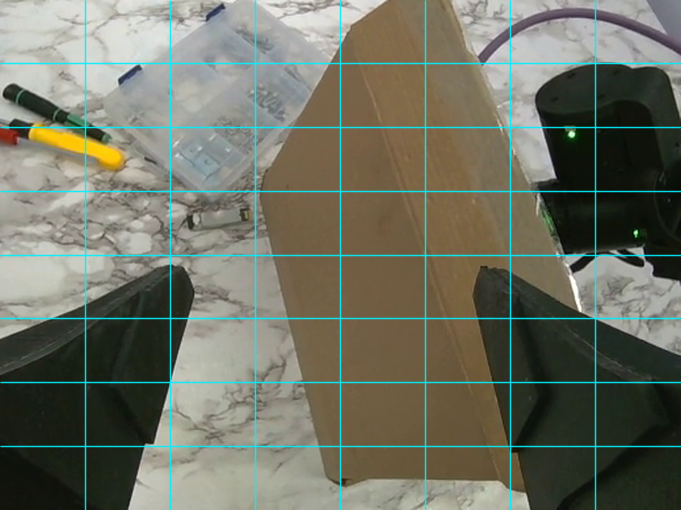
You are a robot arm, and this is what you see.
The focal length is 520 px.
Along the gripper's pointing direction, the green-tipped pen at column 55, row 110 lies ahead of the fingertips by 297 millimetres.
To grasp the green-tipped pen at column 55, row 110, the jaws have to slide left.
